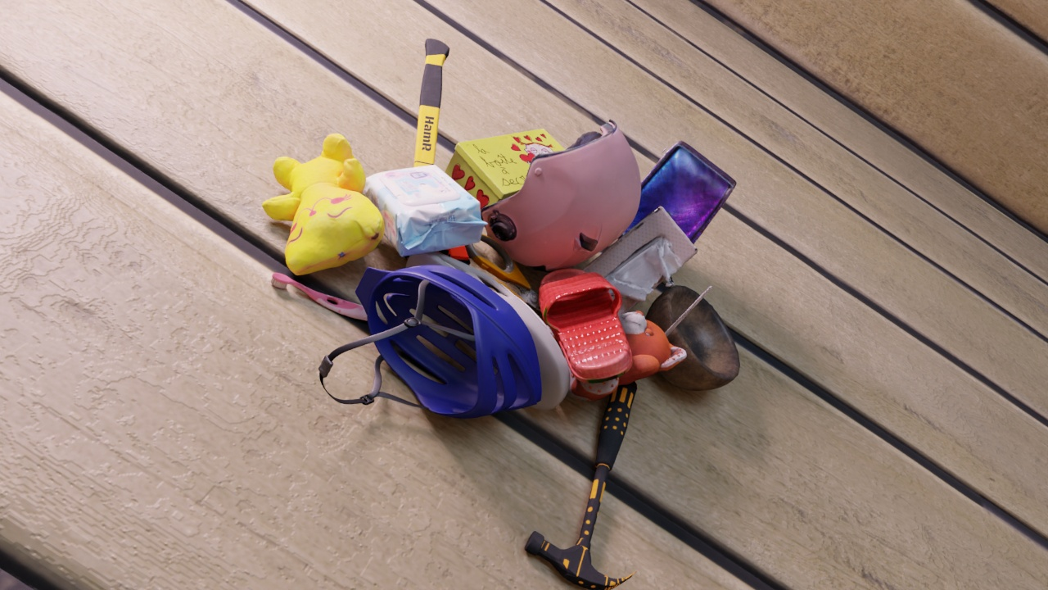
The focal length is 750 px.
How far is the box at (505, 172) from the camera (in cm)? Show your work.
Opposite edges: (472, 195), (545, 130)
Real size parallel to the image plane ≈ 16.1 cm
Size in pixels = √((545 - 472)² + (195 - 130)²) = 98 px
Depth = focal length · real size / size in pixels = 750 · 16.1 / 98 = 123.2 cm
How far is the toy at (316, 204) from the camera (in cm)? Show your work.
Opposite edges: (284, 156), (331, 268)
Real size parallel to the image plane ≈ 15.5 cm
Size in pixels = √((331 - 284)² + (268 - 156)²) = 121 px
Depth = focal length · real size / size in pixels = 750 · 15.5 / 121 = 96.1 cm
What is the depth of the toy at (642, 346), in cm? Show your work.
Opposite edges: (641, 312), (576, 395)
Real size parallel to the image plane ≈ 13.9 cm
Size in pixels = √((641 - 576)² + (395 - 312)²) = 105 px
Depth = focal length · real size / size in pixels = 750 · 13.9 / 105 = 99.3 cm
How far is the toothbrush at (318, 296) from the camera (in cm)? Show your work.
Opposite edges: (271, 278), (366, 316)
Real size parallel to the image plane ≈ 12.3 cm
Size in pixels = √((366 - 271)² + (316 - 278)²) = 102 px
Depth = focal length · real size / size in pixels = 750 · 12.3 / 102 = 90.4 cm
